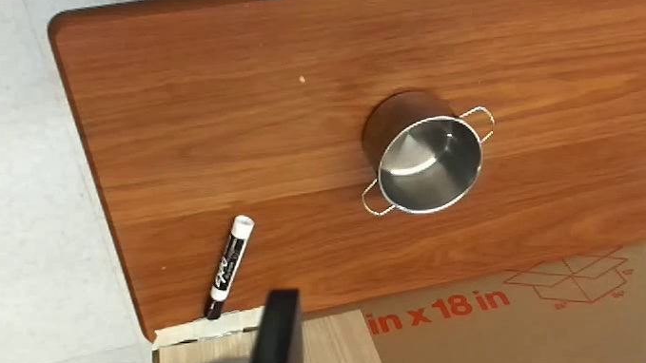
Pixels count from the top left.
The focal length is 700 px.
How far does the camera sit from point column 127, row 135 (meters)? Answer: Looks like 0.606 m.
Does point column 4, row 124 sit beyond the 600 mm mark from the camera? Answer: Yes.
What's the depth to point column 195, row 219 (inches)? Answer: Roughly 25.9 in.
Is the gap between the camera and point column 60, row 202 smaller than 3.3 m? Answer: Yes.
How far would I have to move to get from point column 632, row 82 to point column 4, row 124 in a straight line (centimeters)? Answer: My estimate is 112.6 cm.
